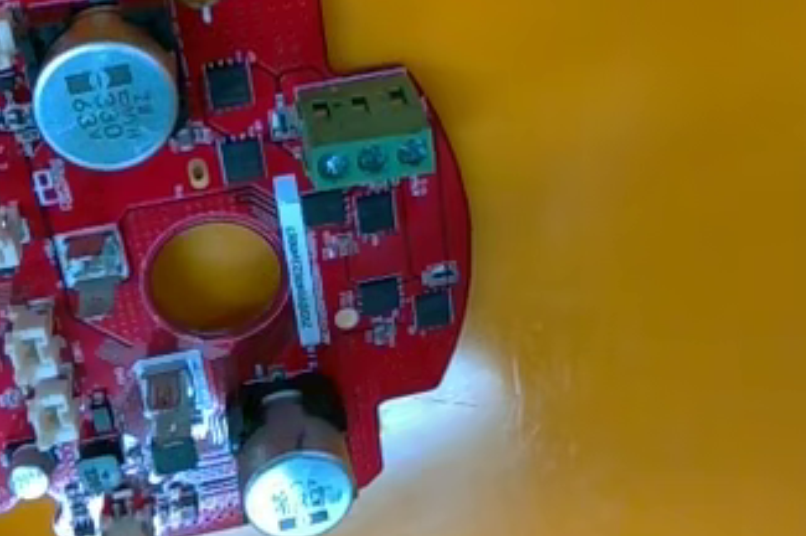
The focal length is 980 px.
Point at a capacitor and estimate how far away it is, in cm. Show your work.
Pixel: (107, 93)
Edge pixels: (53, 148), (157, 44)
Size in pixels = √((157 − 53)² + (148 − 44)²) = 147 px
Physical size ≈ 1.6 cm
Distance = focal length × physical size / size in pixels = 980 × 1.6 / 147 = 10.7 cm
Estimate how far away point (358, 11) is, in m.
0.131
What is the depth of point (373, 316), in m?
0.144
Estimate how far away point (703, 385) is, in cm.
15.8
